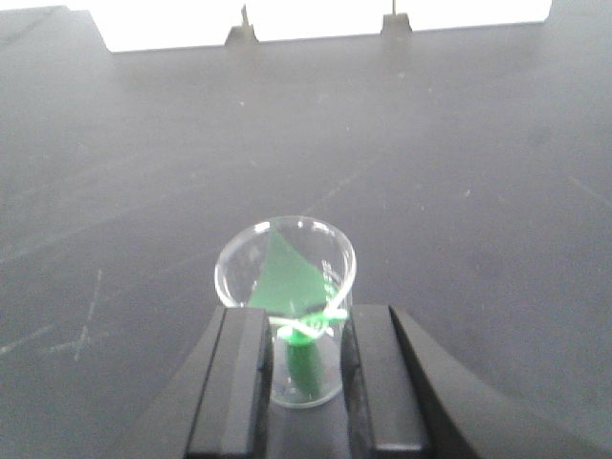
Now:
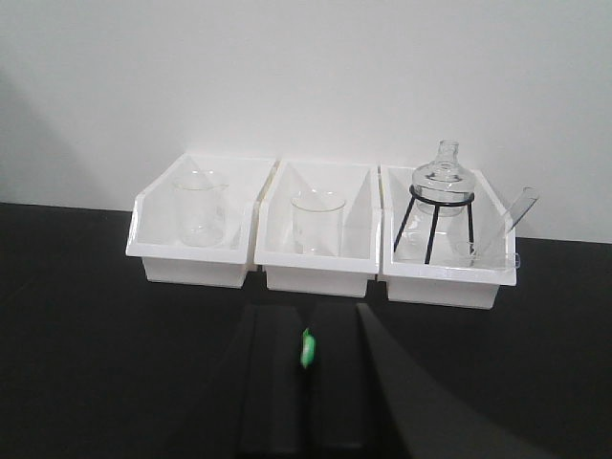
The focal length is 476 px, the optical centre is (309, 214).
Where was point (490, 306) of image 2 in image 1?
[543, 17]
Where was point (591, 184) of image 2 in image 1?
out of view
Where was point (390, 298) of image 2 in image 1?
[415, 30]
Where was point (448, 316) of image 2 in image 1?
[492, 35]
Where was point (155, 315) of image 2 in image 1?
[120, 80]
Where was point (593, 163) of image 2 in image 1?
out of view
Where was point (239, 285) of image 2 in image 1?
[222, 43]
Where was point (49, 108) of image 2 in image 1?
out of view
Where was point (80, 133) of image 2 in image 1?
out of view
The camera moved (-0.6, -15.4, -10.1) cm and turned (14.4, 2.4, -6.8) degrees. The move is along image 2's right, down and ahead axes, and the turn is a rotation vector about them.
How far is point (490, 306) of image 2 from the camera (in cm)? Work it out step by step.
Same point in image 1: (543, 17)
Lens distortion: small
With the camera's turn undone = (543, 17) rotated by (-14.4, -2.4, 6.8) degrees = (519, 173)
Parallax in y = 173 - 306 = -133 px
Pixels from centre = 173 - 214 = -41 px
Depth = (focal length * move down - pixels from centre * move ahead) / parallax = (476 * (-15.4) - (-41) * (-10.1)) / (-133) = (-7330.4 - 414.1) / (-133) = -7744.5 / (-133) = 58.2 cm
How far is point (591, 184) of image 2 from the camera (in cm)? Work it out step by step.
Same point in image 1: out of view, so can't triangulate
Depth by eye: about 73.3 cm
